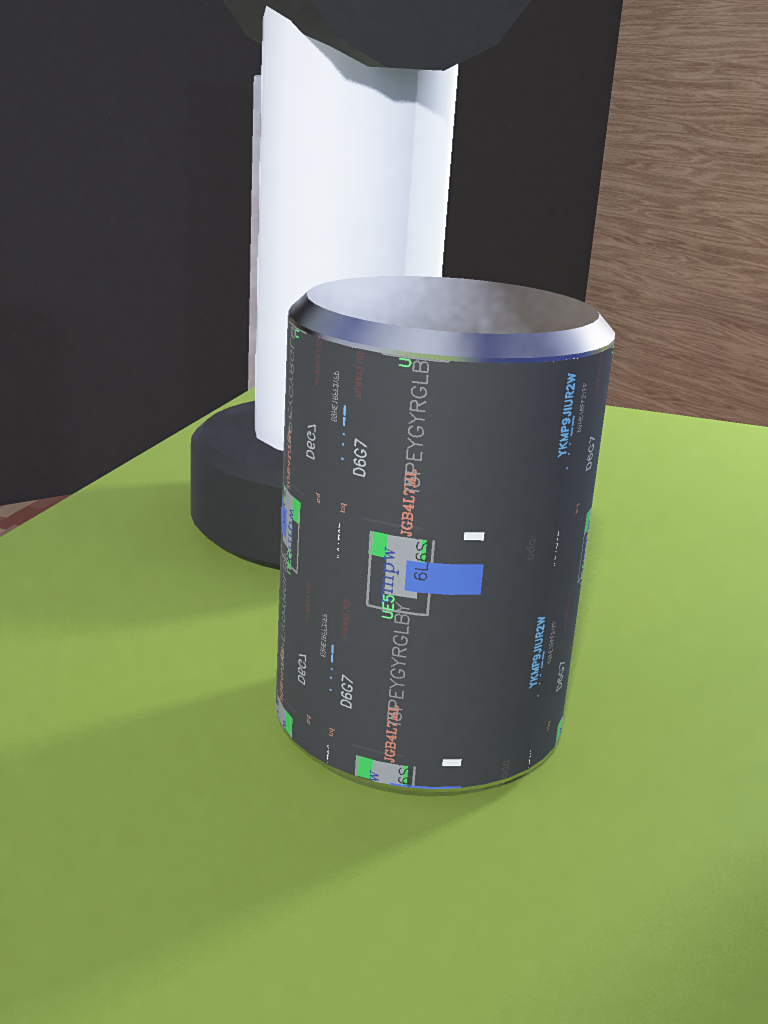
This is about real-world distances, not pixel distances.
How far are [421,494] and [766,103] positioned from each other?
3.451 meters

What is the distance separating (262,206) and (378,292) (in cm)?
12.5

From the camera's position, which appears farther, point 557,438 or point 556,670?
point 556,670

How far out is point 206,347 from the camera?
3146 millimetres

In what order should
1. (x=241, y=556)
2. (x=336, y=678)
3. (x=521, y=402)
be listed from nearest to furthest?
1. (x=521, y=402)
2. (x=336, y=678)
3. (x=241, y=556)

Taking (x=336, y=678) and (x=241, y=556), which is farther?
(x=241, y=556)

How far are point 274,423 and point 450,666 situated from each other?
161 millimetres

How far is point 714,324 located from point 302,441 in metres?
3.521

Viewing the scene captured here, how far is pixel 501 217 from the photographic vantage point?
362.6 cm

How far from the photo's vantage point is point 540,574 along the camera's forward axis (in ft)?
0.809

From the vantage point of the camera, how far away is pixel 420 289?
0.875 ft

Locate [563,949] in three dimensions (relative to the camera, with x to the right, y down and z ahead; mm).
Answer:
(35, 85, 220)

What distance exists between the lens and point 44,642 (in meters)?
0.321

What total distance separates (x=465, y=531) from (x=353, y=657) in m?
0.040

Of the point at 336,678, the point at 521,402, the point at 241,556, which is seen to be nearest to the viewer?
the point at 521,402

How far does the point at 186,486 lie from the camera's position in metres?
0.447

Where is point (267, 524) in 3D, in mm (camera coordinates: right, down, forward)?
(-38, 4, 369)

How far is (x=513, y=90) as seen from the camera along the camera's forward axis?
3487 mm

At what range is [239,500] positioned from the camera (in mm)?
372

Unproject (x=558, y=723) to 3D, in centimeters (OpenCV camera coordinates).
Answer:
(4.3, 5.2, 27.7)

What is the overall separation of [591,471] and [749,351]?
3425 millimetres

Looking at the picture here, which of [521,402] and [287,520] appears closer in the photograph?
[521,402]

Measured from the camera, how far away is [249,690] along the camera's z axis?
0.304 metres
